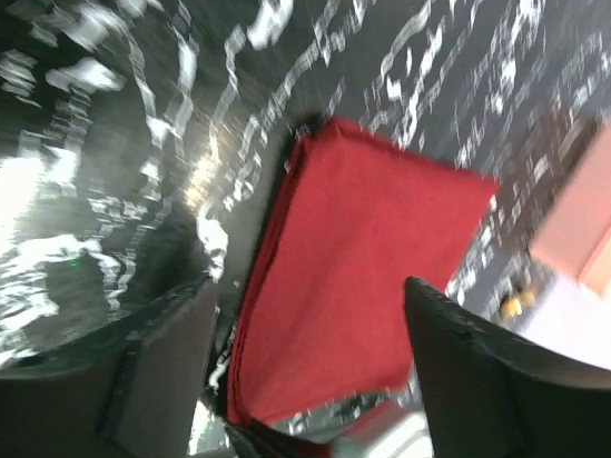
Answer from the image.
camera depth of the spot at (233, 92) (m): 0.21
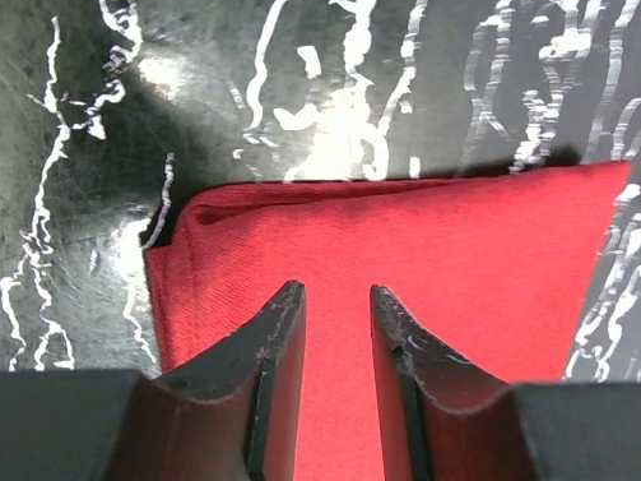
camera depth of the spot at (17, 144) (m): 0.14
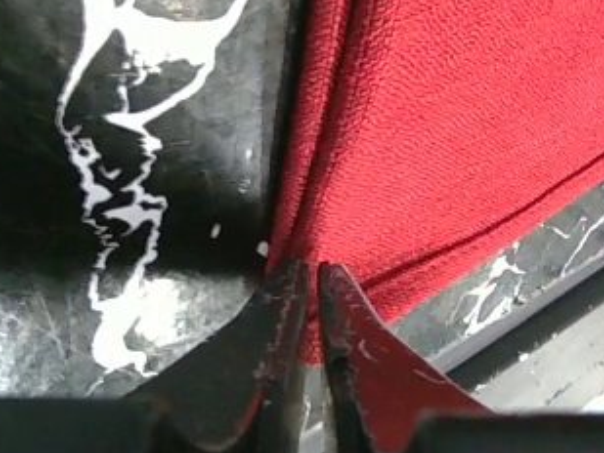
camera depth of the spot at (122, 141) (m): 0.11
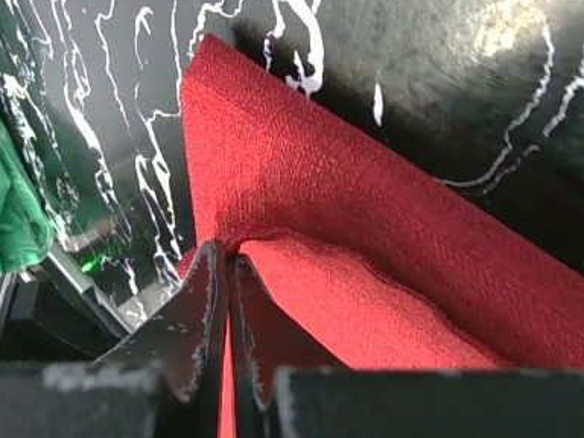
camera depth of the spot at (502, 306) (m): 0.12
